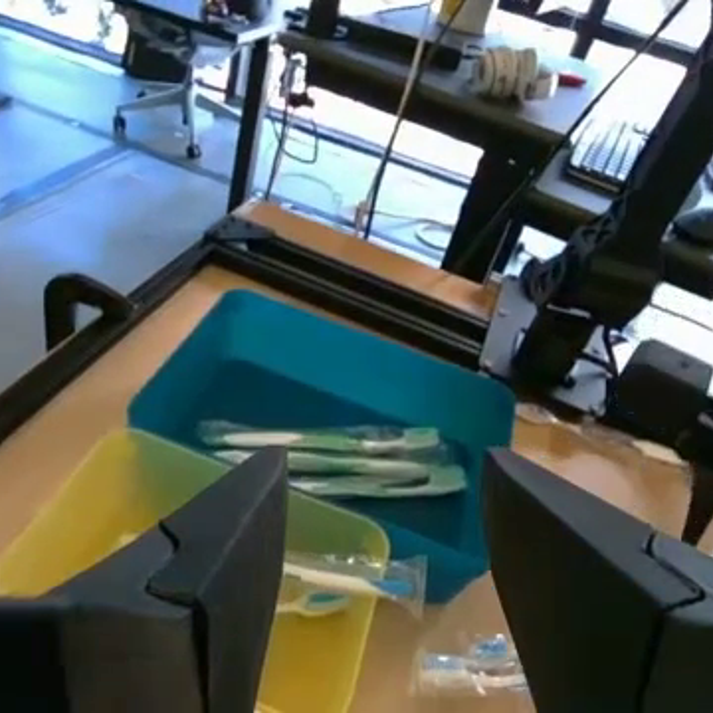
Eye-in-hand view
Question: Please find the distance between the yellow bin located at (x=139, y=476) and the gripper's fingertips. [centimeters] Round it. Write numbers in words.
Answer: Thirty-four centimetres

